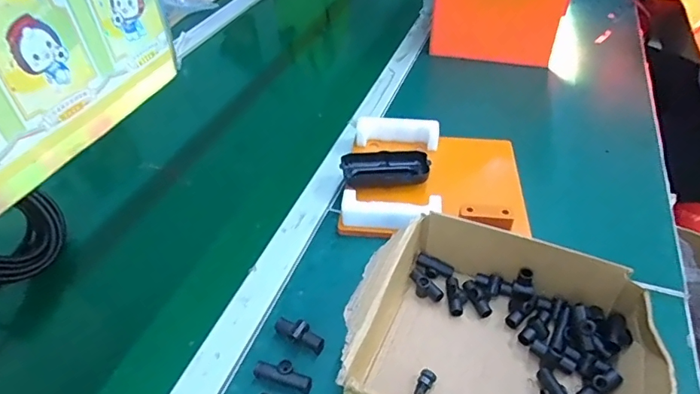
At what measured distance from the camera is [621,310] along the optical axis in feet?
1.475

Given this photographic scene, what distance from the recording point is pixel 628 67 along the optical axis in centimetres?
88.2

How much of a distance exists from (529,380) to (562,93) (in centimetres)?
53.6

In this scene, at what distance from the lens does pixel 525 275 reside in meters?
0.471

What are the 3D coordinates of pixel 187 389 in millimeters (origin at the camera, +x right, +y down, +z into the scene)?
(-147, 174, 433)

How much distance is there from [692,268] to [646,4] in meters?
0.695

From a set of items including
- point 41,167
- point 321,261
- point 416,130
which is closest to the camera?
point 41,167

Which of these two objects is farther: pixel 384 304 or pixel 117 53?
pixel 384 304

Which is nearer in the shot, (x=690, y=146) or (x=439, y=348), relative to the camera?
(x=439, y=348)

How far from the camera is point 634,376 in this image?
0.410 meters

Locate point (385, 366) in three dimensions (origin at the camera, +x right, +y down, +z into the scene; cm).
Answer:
(3.3, 15.6, 44.0)

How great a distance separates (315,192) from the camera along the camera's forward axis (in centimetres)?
62.6

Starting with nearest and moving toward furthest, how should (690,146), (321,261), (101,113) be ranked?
1. (101,113)
2. (321,261)
3. (690,146)

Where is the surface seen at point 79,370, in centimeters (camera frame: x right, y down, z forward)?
(-33.6, 21.6, 59.8)

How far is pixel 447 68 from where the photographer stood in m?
0.862

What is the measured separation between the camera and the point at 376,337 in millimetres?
460

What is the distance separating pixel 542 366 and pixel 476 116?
430 mm

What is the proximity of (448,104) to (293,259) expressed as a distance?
0.388m

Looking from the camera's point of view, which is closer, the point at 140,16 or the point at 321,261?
the point at 140,16

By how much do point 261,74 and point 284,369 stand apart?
105.8 centimetres

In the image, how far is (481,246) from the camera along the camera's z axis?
490 millimetres

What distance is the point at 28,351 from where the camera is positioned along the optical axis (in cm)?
57.0

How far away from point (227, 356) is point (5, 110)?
0.300 m
